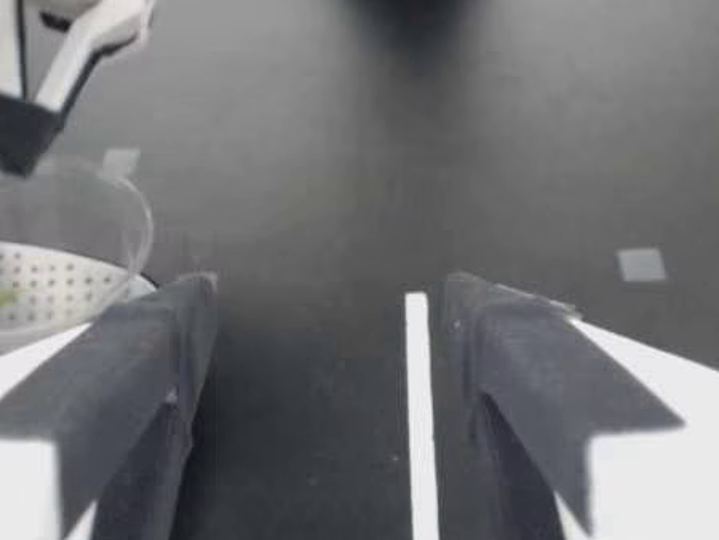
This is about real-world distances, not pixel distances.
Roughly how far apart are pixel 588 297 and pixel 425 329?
0.076 m

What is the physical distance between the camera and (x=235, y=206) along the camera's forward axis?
0.520m

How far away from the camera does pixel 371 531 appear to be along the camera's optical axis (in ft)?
1.327

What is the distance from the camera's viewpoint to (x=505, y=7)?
23.74 inches

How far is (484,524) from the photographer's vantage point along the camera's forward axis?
40.1 cm

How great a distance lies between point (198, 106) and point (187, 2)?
0.099 meters

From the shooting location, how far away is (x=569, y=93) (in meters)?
0.551

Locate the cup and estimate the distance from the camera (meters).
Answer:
[21, 258], 0.475 meters

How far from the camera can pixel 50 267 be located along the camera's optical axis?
0.471 metres

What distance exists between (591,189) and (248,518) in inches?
9.17

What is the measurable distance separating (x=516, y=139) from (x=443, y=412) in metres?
0.169

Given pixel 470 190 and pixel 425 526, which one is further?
pixel 470 190

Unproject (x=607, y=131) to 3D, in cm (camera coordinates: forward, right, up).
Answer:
(53.1, 12.9, 7.2)

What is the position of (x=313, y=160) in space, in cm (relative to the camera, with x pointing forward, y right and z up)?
(53.6, -2.4, 5.8)

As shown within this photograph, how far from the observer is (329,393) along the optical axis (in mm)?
446

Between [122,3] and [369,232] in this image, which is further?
[369,232]

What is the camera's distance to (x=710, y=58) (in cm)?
55.9
